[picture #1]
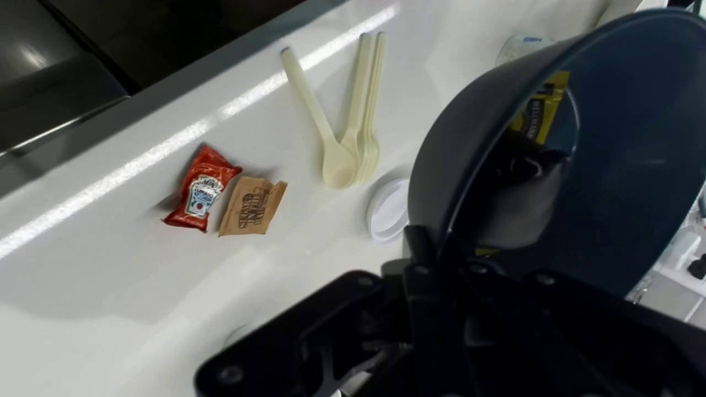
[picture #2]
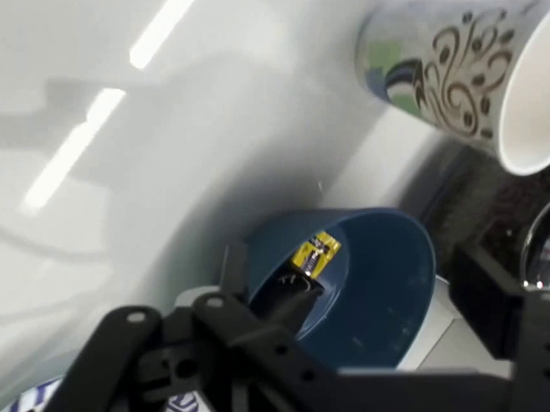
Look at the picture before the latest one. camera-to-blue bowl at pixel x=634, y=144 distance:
8.1 inches.
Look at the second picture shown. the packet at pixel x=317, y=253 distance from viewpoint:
12.9 inches.
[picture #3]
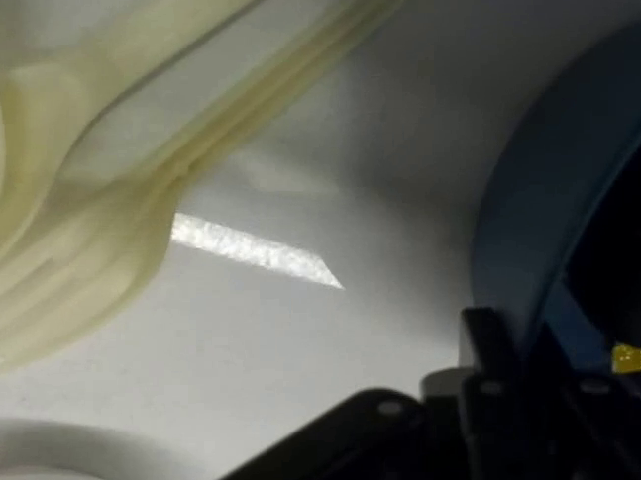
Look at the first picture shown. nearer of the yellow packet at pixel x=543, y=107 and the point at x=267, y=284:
The yellow packet at pixel x=543, y=107.
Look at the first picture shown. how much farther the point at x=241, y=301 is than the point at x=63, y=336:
4.3 inches.
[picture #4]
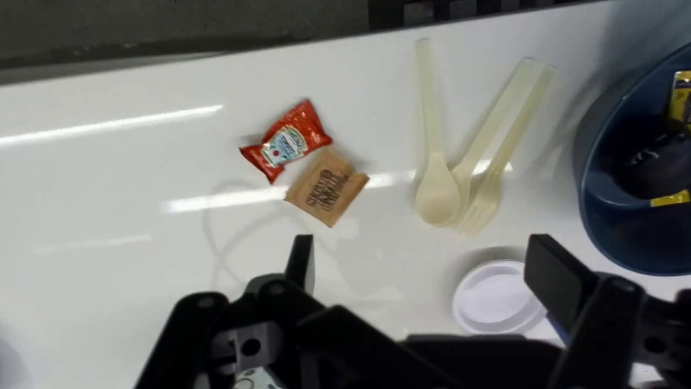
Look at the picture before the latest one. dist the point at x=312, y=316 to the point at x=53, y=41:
3.8 inches.
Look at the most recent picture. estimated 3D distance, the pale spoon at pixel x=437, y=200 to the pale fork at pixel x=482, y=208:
1.6 inches.
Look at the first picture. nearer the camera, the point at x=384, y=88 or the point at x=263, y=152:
The point at x=263, y=152.
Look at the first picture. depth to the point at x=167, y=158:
11.7 inches.
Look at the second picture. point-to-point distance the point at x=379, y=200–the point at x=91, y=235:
8.8 inches.
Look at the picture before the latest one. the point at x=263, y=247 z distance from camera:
7.6 inches.
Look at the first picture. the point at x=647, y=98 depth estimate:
7.4 inches.
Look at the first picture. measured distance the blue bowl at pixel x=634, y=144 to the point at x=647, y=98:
1.1 inches.
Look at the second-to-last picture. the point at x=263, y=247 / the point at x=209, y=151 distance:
1.2 inches.
